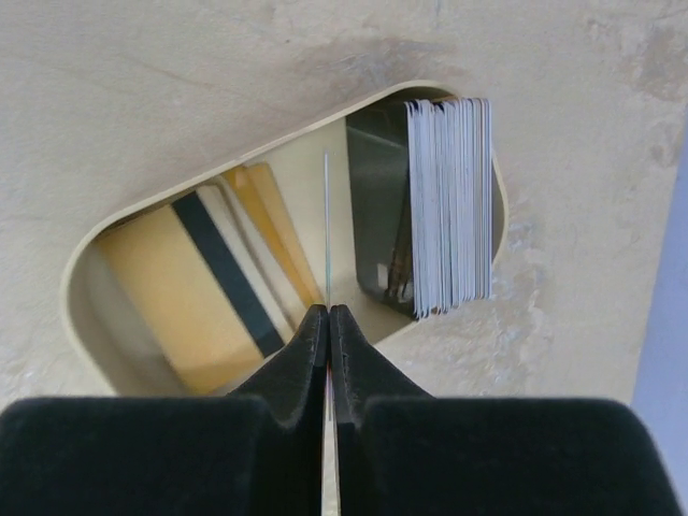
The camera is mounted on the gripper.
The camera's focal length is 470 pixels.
d(the dish @ x=79, y=282, pixel x=565, y=262): 11.0 in.
farther object (pixel x=25, y=208 | the thin card @ x=327, y=235): The thin card @ x=327, y=235.
pixel x=16, y=32 to the thin card @ x=327, y=235 straight line: 5.9 in.
pixel x=619, y=367 to pixel x=94, y=198 dist: 14.2 in.
pixel x=88, y=393 ↔ pixel x=511, y=353 distance: 9.6 in.
